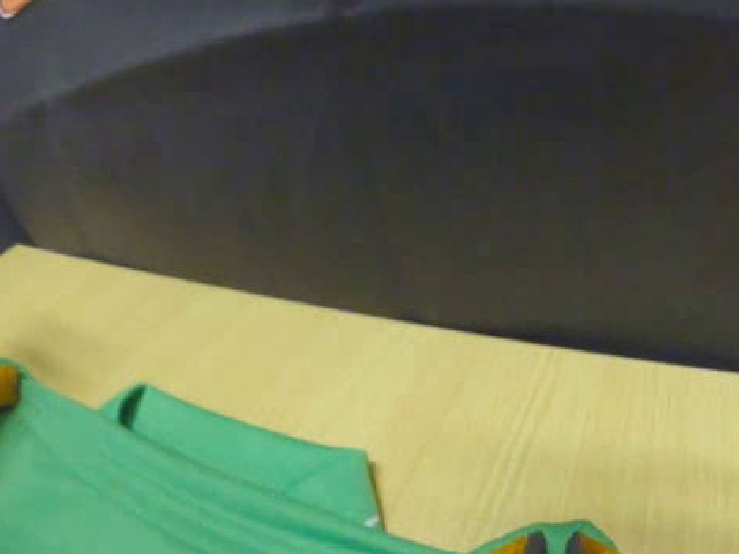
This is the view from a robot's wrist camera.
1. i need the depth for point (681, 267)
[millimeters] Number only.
188
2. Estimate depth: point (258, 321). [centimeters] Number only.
29.9
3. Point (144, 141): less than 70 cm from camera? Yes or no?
yes
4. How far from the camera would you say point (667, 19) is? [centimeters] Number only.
13.7
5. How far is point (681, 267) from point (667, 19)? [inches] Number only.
4.7
